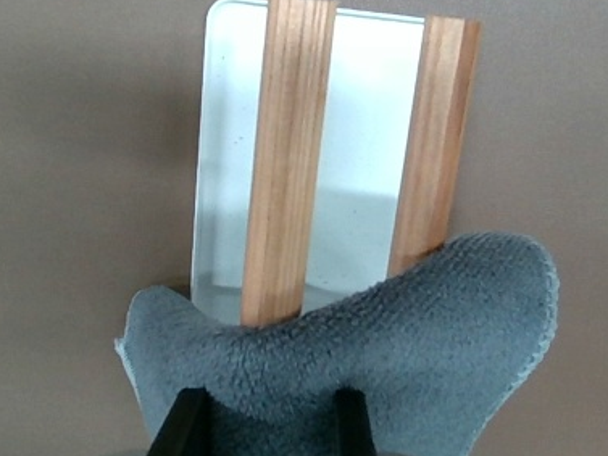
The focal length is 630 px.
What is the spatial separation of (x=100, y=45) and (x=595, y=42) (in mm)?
205

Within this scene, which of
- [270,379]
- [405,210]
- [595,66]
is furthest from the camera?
[595,66]

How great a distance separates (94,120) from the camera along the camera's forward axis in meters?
0.260

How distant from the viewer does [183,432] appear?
141 mm

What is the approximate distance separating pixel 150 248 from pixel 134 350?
0.271 ft

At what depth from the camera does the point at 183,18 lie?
24.7 centimetres

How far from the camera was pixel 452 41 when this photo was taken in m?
0.155

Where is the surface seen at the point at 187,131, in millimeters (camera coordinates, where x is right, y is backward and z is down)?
(-49, -262, -41)

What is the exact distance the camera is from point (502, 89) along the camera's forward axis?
0.853ft

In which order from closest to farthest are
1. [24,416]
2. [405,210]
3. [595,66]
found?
1. [405,210]
2. [595,66]
3. [24,416]

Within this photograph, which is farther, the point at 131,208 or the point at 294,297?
the point at 131,208

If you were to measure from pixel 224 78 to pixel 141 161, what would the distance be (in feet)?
0.170

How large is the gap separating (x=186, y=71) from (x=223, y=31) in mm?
23

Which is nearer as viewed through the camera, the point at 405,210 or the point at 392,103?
the point at 405,210

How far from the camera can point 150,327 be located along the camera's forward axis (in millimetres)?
191

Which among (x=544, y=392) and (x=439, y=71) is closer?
(x=439, y=71)

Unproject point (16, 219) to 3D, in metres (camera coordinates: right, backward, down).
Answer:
(-0.126, -0.274, -0.004)

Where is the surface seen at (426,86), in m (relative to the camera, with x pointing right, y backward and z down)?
(0.032, -0.162, -0.037)

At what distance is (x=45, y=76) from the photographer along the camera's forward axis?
253 millimetres

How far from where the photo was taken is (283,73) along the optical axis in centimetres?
13.1

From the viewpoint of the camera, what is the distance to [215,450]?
0.500 feet

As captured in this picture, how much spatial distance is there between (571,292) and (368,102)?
13.3cm

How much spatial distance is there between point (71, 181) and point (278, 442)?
167mm
